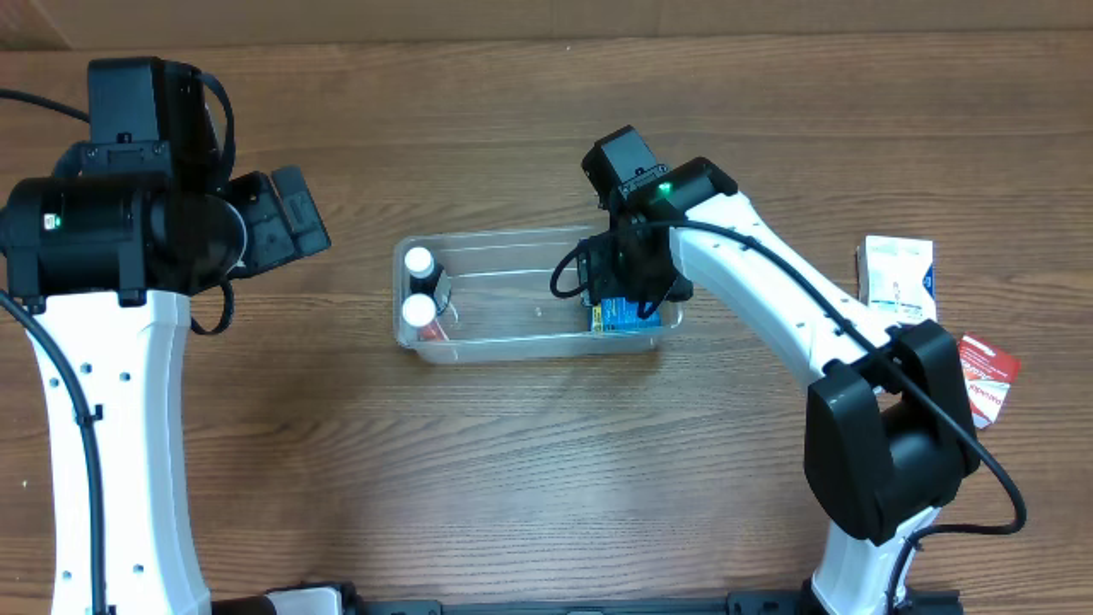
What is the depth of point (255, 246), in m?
0.563
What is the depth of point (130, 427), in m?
0.375
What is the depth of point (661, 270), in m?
0.711
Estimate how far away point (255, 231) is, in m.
0.562
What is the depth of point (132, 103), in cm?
43.3
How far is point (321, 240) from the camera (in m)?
0.586
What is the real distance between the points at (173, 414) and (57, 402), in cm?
5.4
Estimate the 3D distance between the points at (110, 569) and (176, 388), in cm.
9.4
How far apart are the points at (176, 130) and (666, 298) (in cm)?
48.4
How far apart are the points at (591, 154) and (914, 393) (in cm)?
33.9
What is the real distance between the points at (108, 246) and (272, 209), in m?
0.191
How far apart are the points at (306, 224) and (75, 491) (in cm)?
26.5
